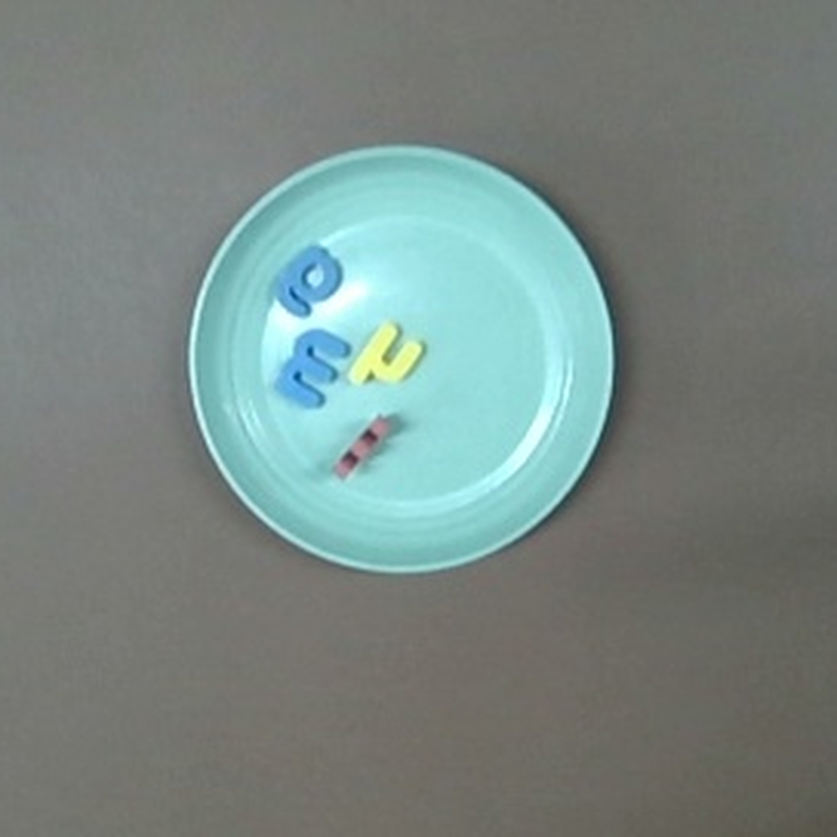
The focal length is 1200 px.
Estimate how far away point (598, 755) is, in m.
0.599
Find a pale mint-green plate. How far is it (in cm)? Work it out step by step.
Pixel: (453, 256)
Edges: (189, 360), (610, 360)
Apparent size = 610 - 189 = 421 px
Actual size ≈ 19.9 cm
Distance = focal length · actual size / apparent size = 1200 · 19.9 / 421 = 56.7 cm
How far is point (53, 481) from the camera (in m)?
0.612
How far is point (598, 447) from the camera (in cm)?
58.0
